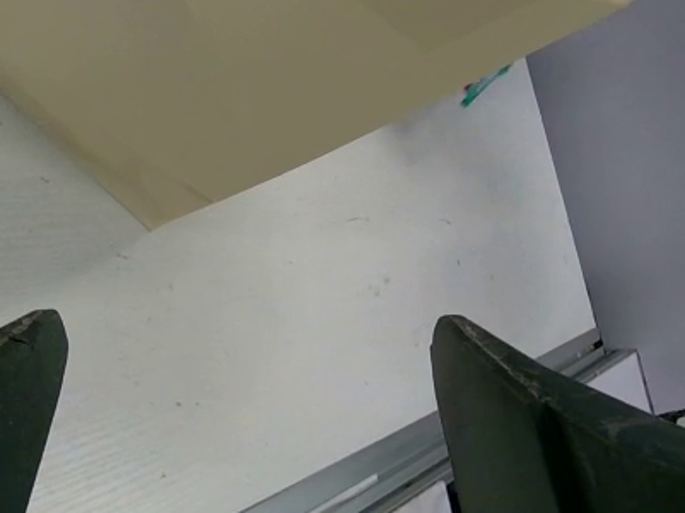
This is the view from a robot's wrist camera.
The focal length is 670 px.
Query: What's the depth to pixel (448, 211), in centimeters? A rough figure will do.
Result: Roughly 59 cm.
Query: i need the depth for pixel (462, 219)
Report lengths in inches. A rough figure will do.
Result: The camera is 24 in from pixel (462, 219).
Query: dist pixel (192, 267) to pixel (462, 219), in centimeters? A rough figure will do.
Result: 29 cm
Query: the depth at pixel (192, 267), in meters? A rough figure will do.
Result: The depth is 0.39 m.
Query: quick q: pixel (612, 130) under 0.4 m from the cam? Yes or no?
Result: no
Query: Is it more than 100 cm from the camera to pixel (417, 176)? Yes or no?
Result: no
